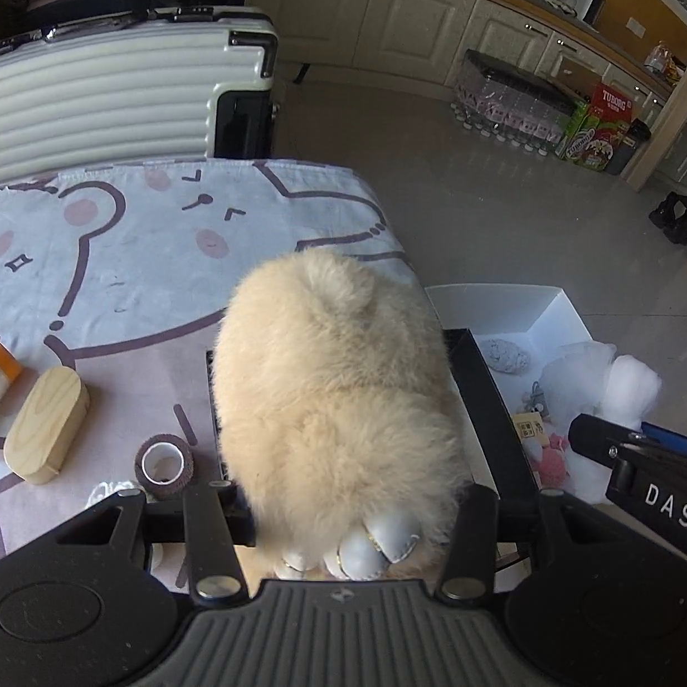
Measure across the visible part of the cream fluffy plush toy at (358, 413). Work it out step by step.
True size ≈ 6.7 cm
Opposite edges: (220, 437), (454, 398)
Size in the image = √((454 - 220)² + (437 - 398)²) = 237 px
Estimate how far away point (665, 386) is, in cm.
72.2
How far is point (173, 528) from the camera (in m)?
0.089
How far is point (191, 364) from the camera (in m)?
0.323
